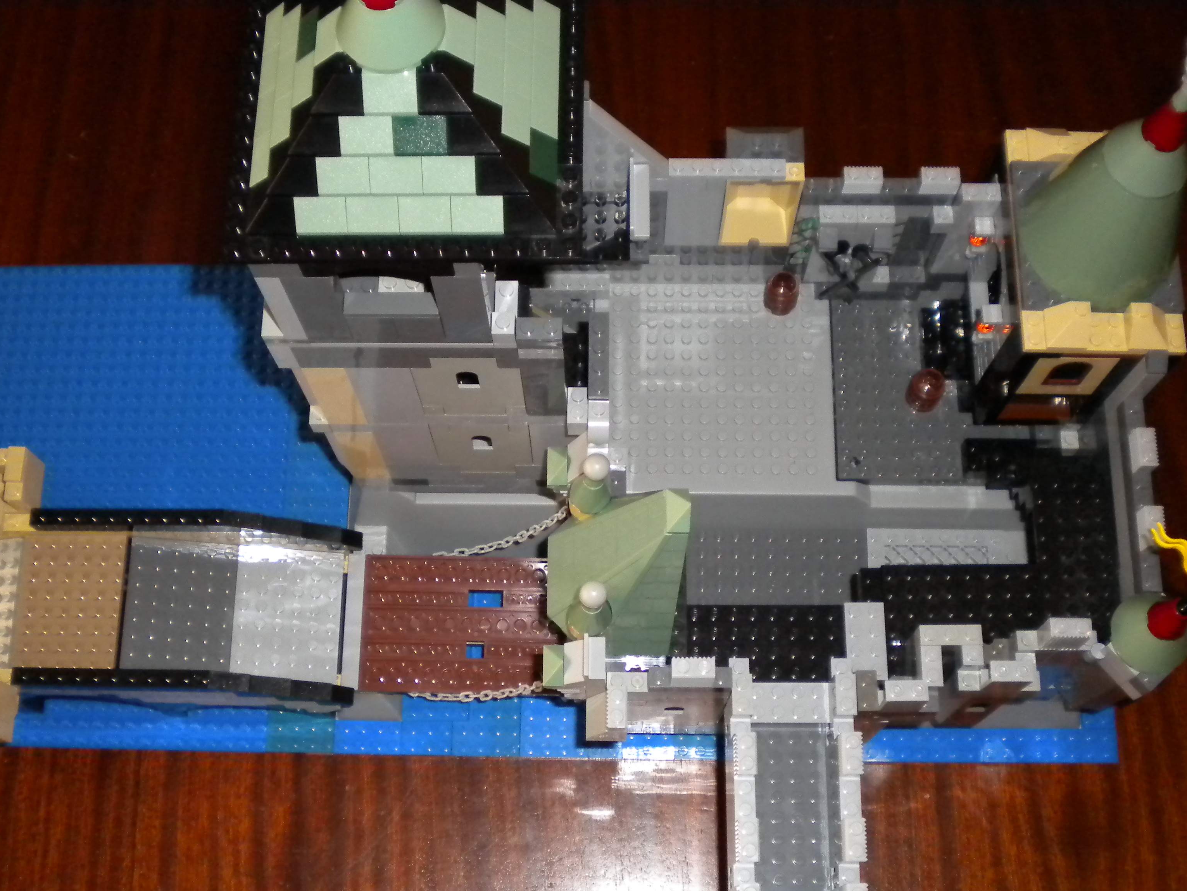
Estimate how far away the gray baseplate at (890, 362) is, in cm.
66.7
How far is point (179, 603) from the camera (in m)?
0.65
